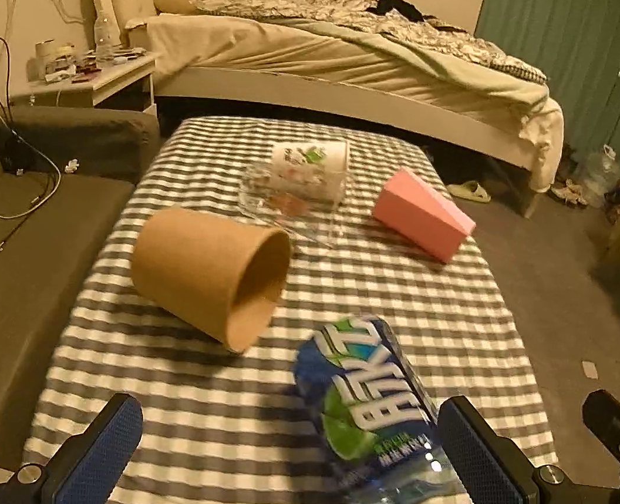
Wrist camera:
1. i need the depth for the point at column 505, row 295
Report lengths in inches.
roughly 45.4 inches
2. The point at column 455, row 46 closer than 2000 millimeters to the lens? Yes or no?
yes
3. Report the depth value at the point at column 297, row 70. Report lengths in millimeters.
roughly 1327 millimeters
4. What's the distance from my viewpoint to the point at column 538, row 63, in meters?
roughly 2.387 meters
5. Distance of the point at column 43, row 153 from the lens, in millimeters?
roughly 735 millimeters
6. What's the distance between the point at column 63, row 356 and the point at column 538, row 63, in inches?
roughly 139.9 inches
